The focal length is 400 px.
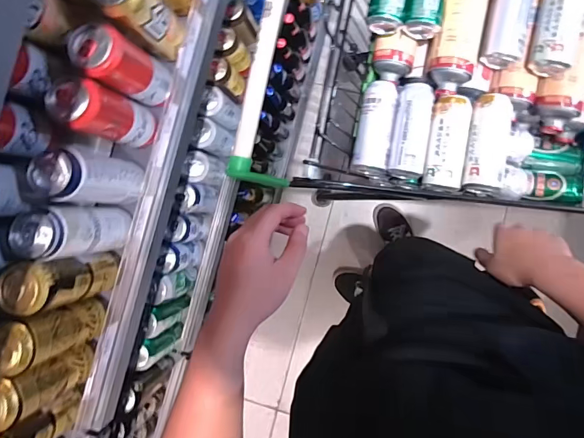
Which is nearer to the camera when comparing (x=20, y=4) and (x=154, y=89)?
(x=20, y=4)

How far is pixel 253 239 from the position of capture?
1.326ft

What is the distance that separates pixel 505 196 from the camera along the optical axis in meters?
0.703

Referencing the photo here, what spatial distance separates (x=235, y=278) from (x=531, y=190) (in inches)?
24.50

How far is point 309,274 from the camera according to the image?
153.0 cm

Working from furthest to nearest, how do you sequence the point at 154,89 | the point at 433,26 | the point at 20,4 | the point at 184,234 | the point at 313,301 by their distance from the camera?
the point at 313,301 > the point at 184,234 > the point at 433,26 > the point at 154,89 > the point at 20,4

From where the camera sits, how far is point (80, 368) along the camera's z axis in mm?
610

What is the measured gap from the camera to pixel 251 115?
56.3 centimetres

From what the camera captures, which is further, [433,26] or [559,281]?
[433,26]

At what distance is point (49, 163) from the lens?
0.486 m

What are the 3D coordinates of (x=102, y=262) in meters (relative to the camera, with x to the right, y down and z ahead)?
(-0.280, 0.062, 0.610)

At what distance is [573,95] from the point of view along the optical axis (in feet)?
2.196

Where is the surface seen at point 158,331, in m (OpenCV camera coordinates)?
(-0.279, 0.233, 0.873)

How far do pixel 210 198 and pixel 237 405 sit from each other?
588 millimetres

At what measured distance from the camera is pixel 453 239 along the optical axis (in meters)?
1.572

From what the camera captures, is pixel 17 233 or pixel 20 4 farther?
pixel 17 233

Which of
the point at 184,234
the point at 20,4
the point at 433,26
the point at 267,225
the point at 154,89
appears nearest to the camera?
the point at 20,4

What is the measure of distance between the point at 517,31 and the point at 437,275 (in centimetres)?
45.1

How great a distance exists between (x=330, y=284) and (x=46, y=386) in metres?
1.066

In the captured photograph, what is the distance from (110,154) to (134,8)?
0.243 m

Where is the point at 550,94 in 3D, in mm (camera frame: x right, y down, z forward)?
(467, -225, 673)

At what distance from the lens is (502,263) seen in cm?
51.6
